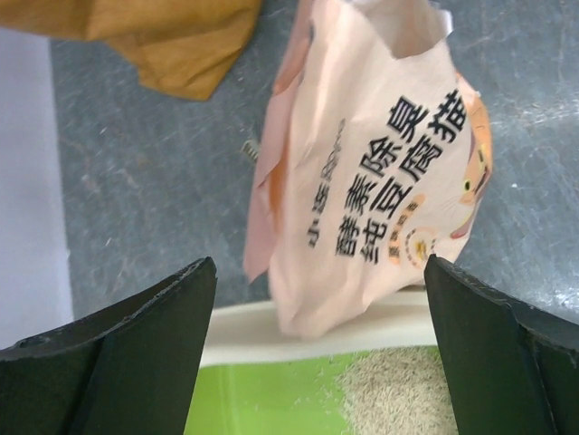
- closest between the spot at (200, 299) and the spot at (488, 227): spot at (200, 299)
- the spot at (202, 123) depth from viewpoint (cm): 49
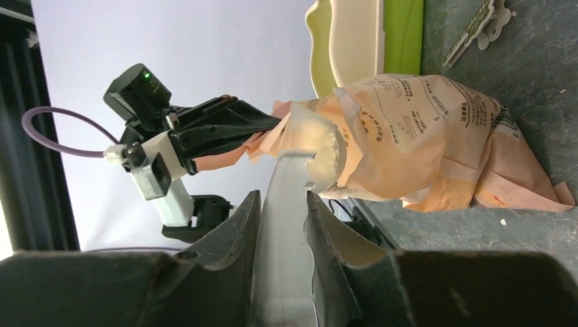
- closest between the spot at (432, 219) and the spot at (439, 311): spot at (439, 311)
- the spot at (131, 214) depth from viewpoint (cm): 101
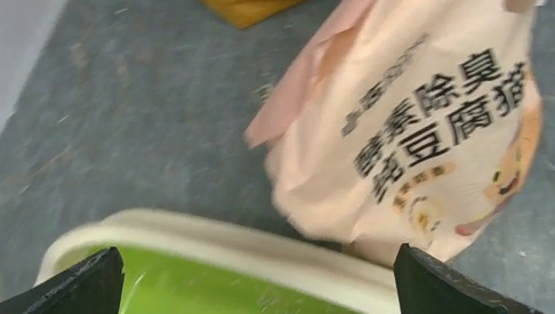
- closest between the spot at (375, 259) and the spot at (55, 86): spot at (375, 259)
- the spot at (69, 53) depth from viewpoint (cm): 60
